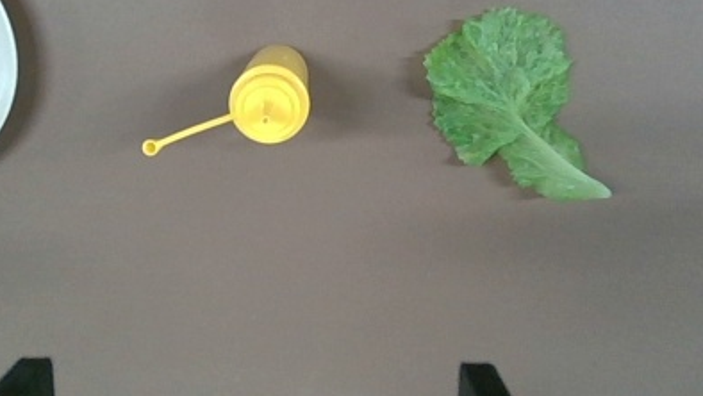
If the leaf seen at (500, 70) switched sides relative to the gripper, would it end up on the camera's left?
A. yes
B. no
Answer:
A. yes
If something is placed just right of the leaf seen at (500, 70) in the picture, is it on the side of the leaf seen at (500, 70) that faces the yellow squeeze bottle seen at (270, 102)?
A. yes
B. no
Answer:
B. no
